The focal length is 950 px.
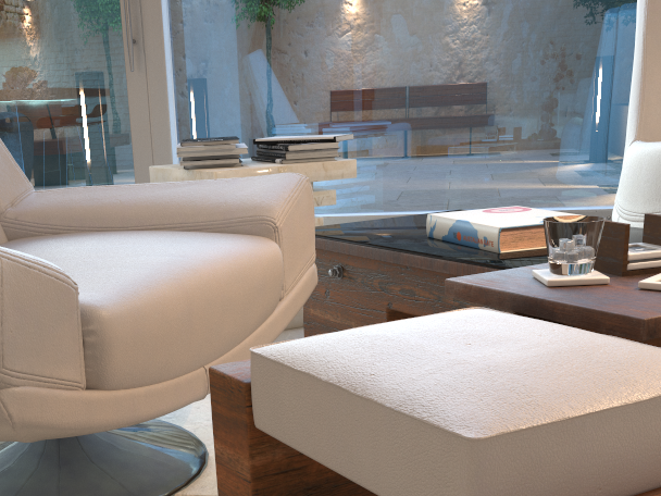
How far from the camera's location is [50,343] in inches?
50.3

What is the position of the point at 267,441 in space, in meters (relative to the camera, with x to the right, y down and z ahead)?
(-0.08, 0.24, 1.15)

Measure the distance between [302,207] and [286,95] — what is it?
2.08 m

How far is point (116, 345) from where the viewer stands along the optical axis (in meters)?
1.38

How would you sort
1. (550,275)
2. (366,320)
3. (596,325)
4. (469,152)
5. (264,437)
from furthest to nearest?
(469,152), (366,320), (550,275), (596,325), (264,437)

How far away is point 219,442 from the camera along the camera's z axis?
120cm

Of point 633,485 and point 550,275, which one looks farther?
point 550,275

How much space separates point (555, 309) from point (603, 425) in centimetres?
54

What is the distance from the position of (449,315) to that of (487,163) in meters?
2.84

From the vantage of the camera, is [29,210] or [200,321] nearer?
[200,321]

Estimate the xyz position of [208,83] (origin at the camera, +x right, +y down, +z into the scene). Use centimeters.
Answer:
(-51, -66, 404)

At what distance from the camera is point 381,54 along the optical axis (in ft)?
12.9

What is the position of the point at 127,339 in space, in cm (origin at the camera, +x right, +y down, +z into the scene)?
(-30, 14, 141)

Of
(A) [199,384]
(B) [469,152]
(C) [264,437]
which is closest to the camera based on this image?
(C) [264,437]

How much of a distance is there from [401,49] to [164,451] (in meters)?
2.48

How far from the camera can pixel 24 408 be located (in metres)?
1.22

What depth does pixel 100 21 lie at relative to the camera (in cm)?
406

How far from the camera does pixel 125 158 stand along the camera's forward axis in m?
4.13

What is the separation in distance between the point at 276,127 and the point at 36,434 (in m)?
2.85

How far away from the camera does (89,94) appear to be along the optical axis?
4.11m

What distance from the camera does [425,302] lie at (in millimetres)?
2222

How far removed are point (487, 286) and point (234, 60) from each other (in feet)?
8.86

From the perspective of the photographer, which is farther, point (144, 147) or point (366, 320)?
point (144, 147)
